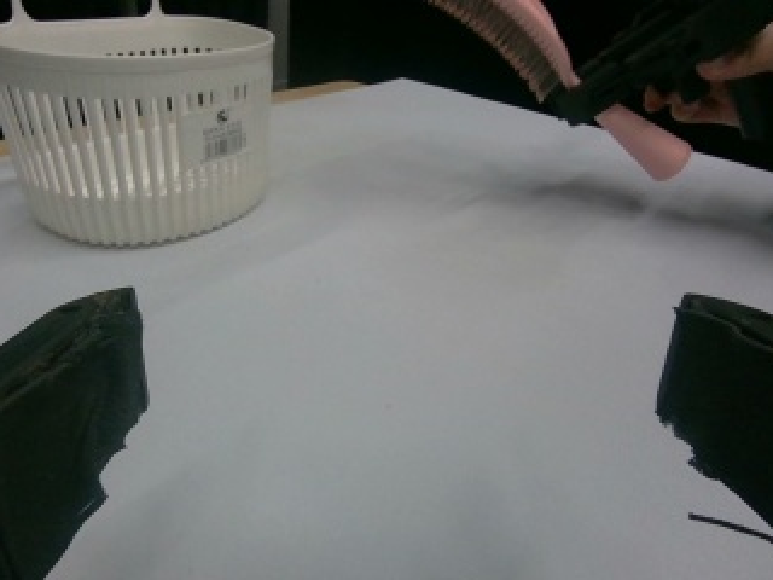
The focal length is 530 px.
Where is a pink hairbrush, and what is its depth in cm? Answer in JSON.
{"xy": [539, 51], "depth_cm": 33.7}
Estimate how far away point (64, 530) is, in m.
0.07
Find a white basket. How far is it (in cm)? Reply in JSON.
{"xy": [129, 97], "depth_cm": 24.5}
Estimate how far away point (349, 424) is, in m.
0.20
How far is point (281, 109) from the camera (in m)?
0.56
